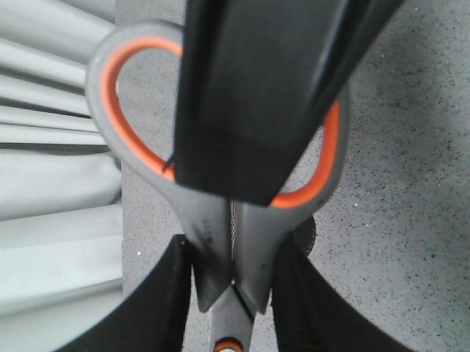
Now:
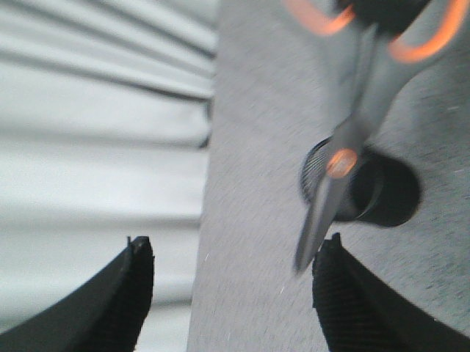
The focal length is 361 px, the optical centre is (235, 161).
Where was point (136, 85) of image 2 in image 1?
[28, 150]
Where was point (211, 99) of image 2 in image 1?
hidden
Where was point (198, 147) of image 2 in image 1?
[110, 201]
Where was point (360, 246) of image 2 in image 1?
hidden
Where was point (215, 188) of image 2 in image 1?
[133, 244]
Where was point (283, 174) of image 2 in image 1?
hidden
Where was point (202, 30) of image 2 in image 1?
hidden
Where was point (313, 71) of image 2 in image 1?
hidden
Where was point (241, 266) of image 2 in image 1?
hidden
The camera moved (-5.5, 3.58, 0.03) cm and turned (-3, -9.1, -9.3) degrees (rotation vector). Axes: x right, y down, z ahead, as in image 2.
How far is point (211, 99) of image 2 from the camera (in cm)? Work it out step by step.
Match in image 1: hidden, so can't triangulate
Depth by eye ≈ 70.5 cm
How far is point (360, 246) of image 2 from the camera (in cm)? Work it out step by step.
Match in image 1: hidden, so can't triangulate
Depth by eye ≈ 42.1 cm
